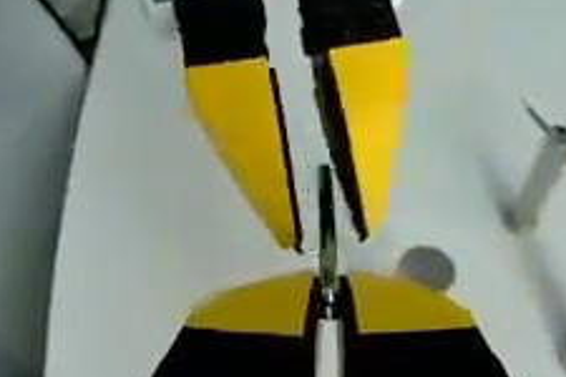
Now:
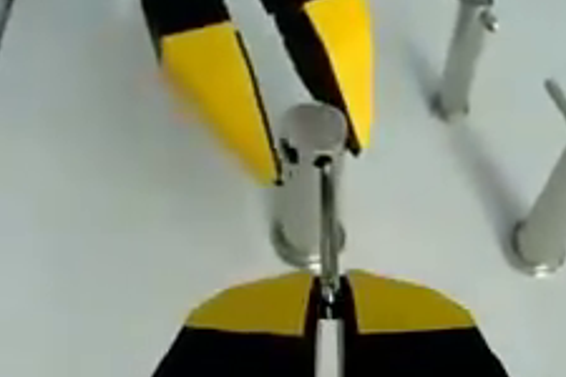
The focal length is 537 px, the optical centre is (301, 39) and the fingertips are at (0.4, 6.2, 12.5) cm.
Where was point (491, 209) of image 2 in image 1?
[552, 320]
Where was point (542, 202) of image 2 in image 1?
out of view
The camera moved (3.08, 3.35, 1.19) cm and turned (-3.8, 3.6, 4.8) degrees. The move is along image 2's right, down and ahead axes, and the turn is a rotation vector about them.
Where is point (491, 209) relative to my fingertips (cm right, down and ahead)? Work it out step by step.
Match in image 1: (552, 320)
Lens distortion: too large to triangulate
Estimated depth ≈ 19.6 cm
Right of the camera ≈ 7.5 cm
Down from the camera ≈ 6.8 cm
From the fingertips = (right, down, depth) - fingertips = (7.5, 6.8, 19.6) - (0.4, 6.2, 12.5) = (7.1, 0.6, 7.1) cm
Would closing now pinch that exact spot? no
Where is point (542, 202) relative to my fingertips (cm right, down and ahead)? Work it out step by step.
Match in image 1: out of view, so can't triangulate
Estimated depth ≈ 16.3 cm
Right of the camera ≈ 8.1 cm
Down from the camera ≈ 5.5 cm
From the fingertips = (right, down, depth) - fingertips = (8.1, 5.5, 16.3) - (0.4, 6.2, 12.5) = (7.7, -0.7, 3.8) cm
Would closing now pinch that exact spot? no
